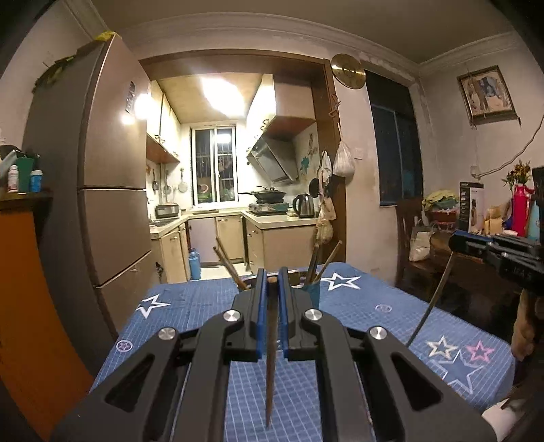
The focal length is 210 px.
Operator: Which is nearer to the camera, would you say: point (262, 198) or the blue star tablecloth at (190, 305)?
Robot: Pretty sure it's the blue star tablecloth at (190, 305).
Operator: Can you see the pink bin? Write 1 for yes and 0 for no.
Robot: 0
